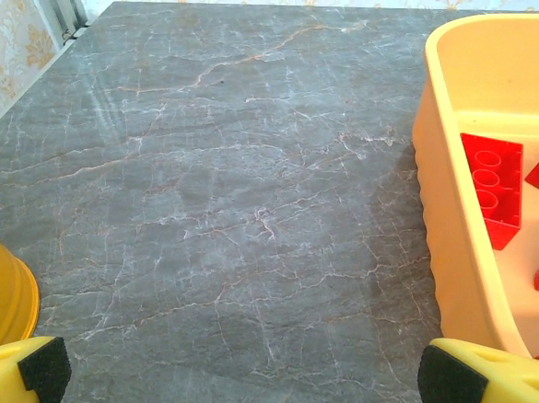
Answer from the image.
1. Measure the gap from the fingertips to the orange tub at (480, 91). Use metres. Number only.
0.239
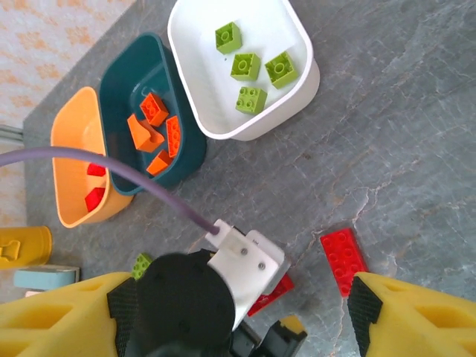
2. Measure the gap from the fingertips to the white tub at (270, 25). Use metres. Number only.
0.393
